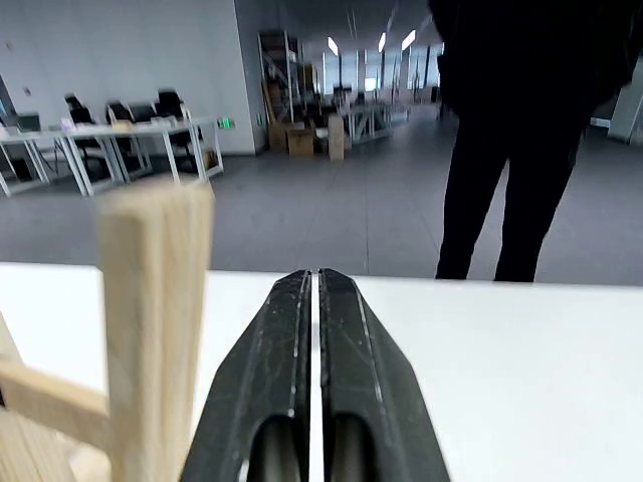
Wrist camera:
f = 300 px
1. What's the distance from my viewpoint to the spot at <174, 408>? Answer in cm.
around 12.9 cm
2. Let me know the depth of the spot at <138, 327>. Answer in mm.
around 104 mm
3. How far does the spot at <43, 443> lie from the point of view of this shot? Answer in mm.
around 198 mm
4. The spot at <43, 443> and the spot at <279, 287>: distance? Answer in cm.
around 23.5 cm
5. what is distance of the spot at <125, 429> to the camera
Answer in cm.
around 12.1 cm
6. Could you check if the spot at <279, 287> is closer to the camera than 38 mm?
no
